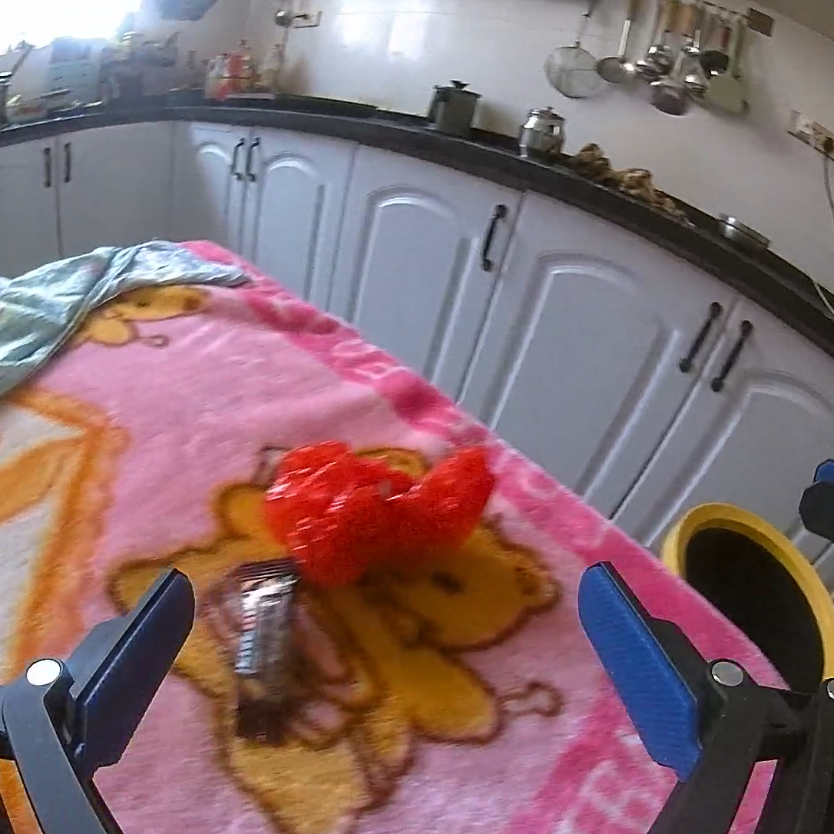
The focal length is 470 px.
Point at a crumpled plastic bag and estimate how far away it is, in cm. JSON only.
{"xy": [373, 515], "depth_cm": 21.0}
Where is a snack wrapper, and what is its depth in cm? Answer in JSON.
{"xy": [262, 634], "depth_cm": 18.5}
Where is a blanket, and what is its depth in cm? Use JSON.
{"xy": [135, 435], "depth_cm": 27.4}
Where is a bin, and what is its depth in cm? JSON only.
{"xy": [757, 603], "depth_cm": 41.4}
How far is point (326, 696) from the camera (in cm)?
18.1
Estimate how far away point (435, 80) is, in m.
1.168
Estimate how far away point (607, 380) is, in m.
0.743
